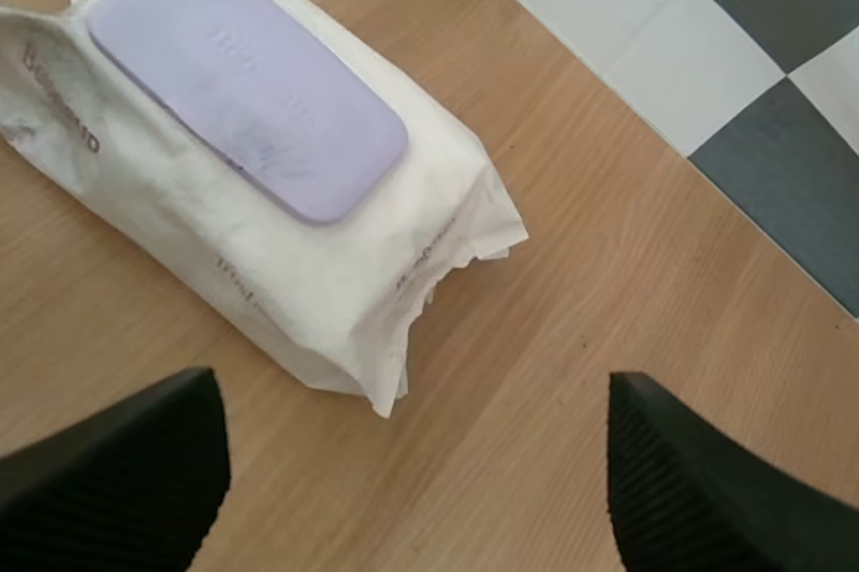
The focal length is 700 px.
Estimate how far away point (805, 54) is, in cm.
37.2
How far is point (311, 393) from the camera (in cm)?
29.7
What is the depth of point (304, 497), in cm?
27.9
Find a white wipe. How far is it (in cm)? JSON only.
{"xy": [329, 297], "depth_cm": 24.7}
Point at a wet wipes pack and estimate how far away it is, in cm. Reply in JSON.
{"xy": [193, 99], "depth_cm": 23.8}
